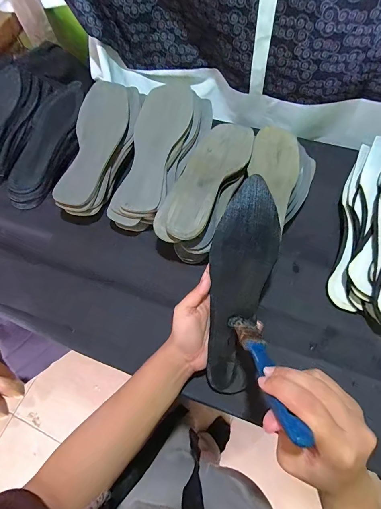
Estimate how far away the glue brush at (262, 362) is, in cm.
27.1
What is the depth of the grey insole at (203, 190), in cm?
42.8
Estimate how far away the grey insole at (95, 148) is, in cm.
47.9
